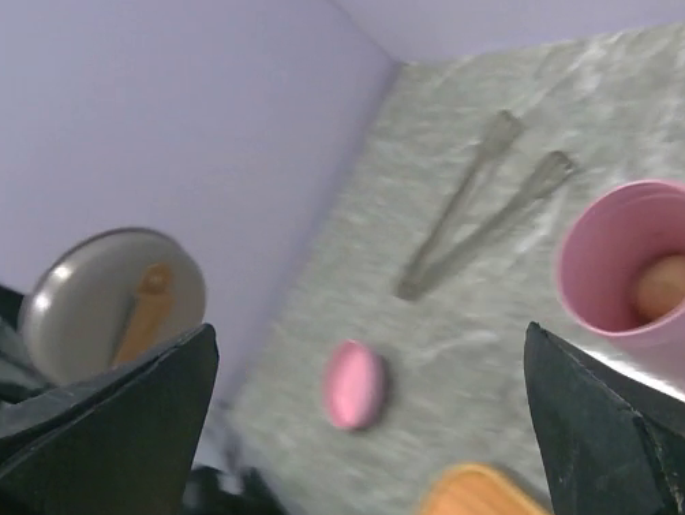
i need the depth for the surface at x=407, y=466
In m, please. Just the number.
0.586
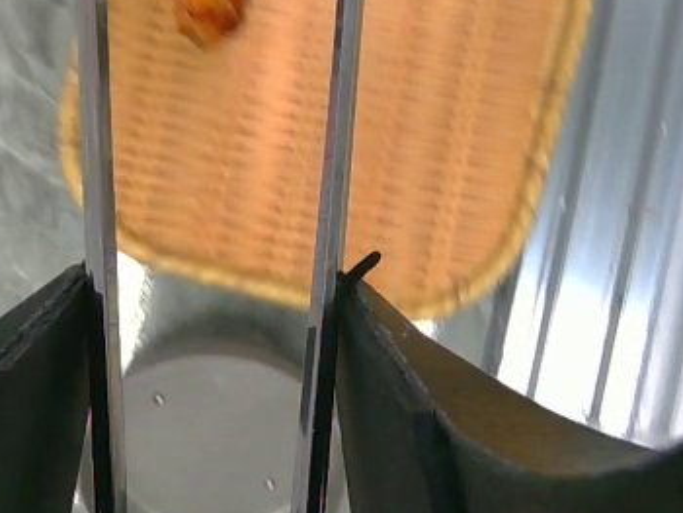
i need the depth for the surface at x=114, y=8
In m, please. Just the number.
0.299
